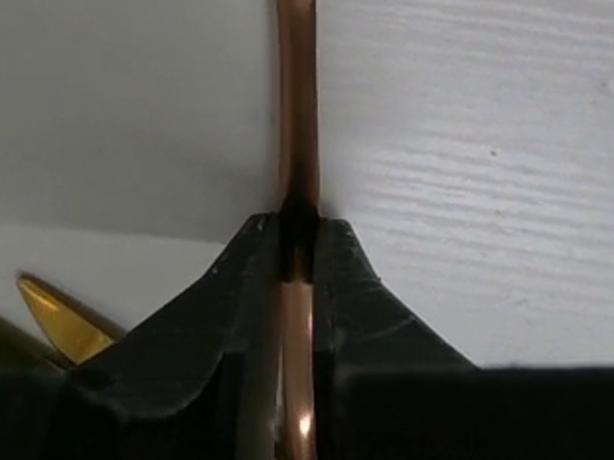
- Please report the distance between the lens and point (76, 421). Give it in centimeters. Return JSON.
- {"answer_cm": 4.0}
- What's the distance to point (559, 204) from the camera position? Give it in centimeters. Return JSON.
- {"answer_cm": 15.3}
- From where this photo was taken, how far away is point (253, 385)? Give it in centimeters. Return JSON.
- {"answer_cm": 8.7}
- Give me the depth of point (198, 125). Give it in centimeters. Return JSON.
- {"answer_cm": 13.7}
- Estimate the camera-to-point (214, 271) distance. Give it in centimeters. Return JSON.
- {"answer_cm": 11.2}
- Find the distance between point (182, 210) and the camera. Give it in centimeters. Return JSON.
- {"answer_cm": 14.7}
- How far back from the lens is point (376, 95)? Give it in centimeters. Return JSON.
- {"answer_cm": 13.7}
